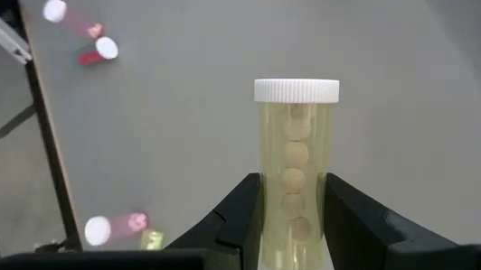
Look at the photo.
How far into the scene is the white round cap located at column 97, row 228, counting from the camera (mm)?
approximately 278 mm
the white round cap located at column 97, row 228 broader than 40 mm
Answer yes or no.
no
